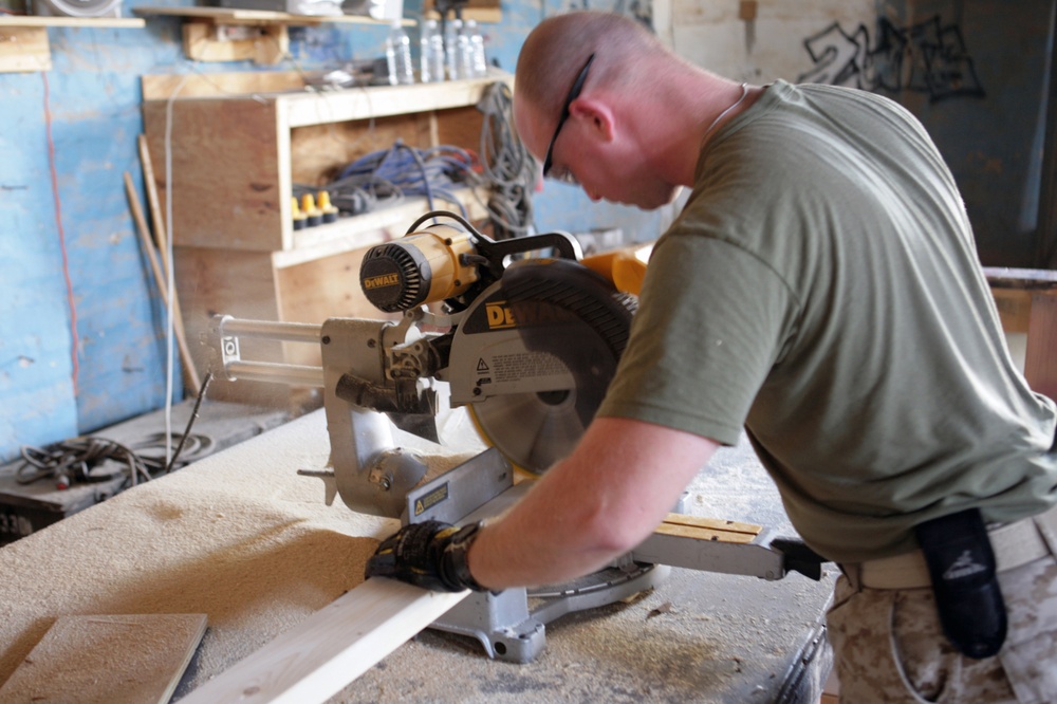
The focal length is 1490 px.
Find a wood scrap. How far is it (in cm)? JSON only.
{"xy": [161, 285], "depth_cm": 332.8}
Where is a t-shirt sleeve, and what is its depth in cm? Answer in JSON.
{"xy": [701, 337], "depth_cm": 169.3}
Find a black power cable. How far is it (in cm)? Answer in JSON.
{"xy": [106, 450], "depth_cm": 301.2}
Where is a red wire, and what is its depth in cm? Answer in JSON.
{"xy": [62, 233], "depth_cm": 313.6}
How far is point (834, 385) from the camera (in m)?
1.767
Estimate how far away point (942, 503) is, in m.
1.818
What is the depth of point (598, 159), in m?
1.889
